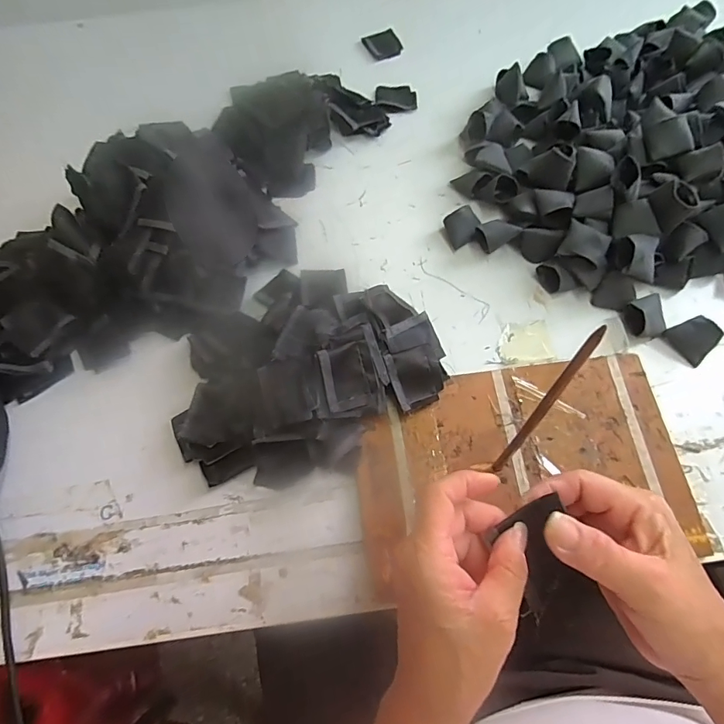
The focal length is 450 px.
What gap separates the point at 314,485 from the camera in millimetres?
389

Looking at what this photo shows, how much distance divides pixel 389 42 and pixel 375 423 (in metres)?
0.574

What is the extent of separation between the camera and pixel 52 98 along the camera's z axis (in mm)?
678

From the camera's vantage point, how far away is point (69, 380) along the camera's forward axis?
0.457m

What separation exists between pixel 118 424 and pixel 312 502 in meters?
0.208

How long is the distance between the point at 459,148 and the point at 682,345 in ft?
1.118

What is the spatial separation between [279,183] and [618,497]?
0.482m

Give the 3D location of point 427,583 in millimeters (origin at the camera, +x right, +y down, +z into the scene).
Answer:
(32, 108, 214)

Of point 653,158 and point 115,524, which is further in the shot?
point 653,158

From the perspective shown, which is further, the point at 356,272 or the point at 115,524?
the point at 356,272

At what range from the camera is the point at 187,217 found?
0.438 m

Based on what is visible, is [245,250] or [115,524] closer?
[115,524]

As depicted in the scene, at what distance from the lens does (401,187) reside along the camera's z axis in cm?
53.4

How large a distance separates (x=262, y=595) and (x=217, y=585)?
3.8 cm

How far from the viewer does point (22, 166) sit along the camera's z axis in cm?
60.1

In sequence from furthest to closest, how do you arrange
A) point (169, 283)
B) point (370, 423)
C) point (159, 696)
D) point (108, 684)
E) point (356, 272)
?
point (159, 696)
point (108, 684)
point (356, 272)
point (169, 283)
point (370, 423)

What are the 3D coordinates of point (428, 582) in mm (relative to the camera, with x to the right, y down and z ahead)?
(33, 107, 214)

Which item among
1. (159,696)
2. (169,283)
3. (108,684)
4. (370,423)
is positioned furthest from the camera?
(159,696)

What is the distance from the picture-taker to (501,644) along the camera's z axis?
0.680ft

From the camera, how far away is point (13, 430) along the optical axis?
0.436 meters

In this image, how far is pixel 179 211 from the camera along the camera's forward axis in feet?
1.426

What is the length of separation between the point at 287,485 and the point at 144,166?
326 millimetres

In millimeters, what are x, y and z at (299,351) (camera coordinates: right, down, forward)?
(-53, -8, 387)
